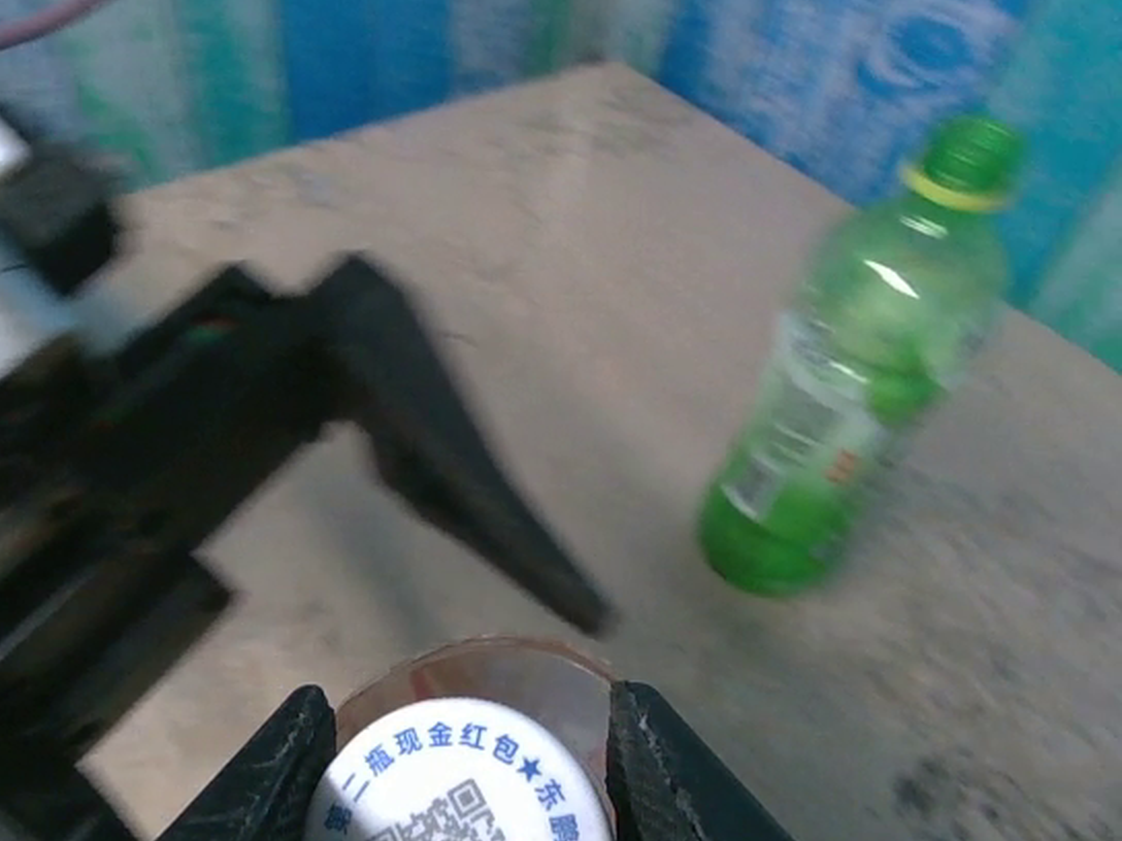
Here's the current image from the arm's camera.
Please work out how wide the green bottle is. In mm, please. About 59 millimetres.
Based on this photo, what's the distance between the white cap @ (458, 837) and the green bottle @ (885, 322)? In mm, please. About 247 millimetres apart.
